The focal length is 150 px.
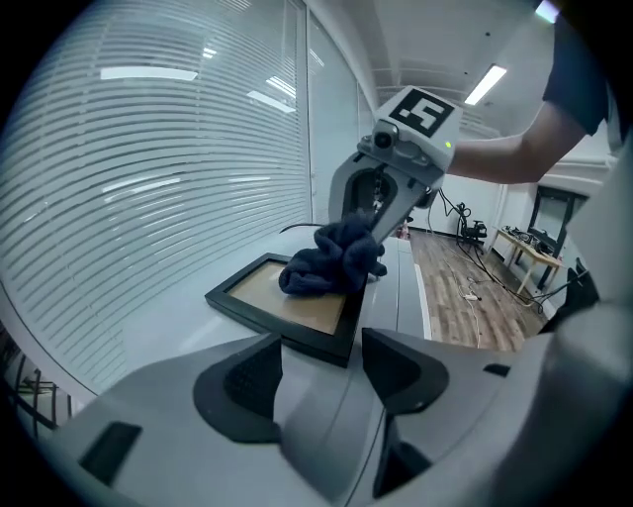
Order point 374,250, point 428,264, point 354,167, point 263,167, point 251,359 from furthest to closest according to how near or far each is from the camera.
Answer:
point 428,264, point 263,167, point 354,167, point 374,250, point 251,359

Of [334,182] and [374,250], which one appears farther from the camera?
[334,182]

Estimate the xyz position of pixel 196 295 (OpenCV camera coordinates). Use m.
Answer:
(-0.168, 0.057, 0.169)

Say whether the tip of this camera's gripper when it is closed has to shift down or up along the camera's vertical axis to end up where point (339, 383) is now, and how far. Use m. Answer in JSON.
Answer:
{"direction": "down", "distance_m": 0.037}

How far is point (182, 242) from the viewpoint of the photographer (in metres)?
0.296

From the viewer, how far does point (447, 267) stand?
5.634ft

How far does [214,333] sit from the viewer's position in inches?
4.72

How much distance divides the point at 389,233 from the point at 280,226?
1.807 ft

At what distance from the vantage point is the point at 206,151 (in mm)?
293

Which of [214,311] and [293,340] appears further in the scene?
[214,311]

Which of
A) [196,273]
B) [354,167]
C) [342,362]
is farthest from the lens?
[196,273]

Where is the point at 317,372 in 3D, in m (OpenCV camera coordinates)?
(0.000, 0.087, 0.092)

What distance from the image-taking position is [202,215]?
13.07 inches

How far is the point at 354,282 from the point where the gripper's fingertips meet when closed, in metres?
0.049

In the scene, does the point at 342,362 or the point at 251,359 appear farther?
the point at 342,362

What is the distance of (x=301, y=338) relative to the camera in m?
0.108

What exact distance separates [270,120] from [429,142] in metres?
0.604

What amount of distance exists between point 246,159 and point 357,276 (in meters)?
0.509

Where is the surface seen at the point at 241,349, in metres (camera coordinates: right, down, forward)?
(-0.044, 0.054, 0.072)

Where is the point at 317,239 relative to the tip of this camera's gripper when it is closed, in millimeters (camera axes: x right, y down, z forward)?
(-8, -68, 29)

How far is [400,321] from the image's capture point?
12.7 centimetres

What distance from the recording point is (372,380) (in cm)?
9.1

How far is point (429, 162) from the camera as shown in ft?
0.381

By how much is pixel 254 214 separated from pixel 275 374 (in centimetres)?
50.7

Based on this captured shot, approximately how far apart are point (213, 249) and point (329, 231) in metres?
0.391

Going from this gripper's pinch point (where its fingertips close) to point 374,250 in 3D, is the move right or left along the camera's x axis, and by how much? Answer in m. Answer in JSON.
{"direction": "right", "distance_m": 0.044}
